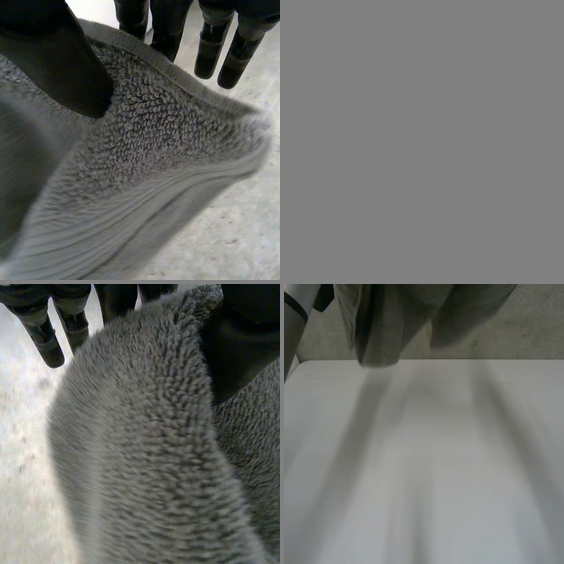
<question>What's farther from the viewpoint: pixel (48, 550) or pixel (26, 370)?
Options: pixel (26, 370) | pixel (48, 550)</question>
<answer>pixel (26, 370)</answer>
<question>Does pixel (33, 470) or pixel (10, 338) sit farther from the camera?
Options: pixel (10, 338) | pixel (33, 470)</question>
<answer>pixel (10, 338)</answer>
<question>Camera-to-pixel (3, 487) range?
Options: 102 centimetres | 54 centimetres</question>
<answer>54 centimetres</answer>
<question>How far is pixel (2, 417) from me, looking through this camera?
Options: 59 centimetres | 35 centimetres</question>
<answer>59 centimetres</answer>
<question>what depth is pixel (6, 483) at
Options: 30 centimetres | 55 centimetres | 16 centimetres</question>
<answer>55 centimetres</answer>
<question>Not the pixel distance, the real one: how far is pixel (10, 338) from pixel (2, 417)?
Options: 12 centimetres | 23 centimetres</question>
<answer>23 centimetres</answer>
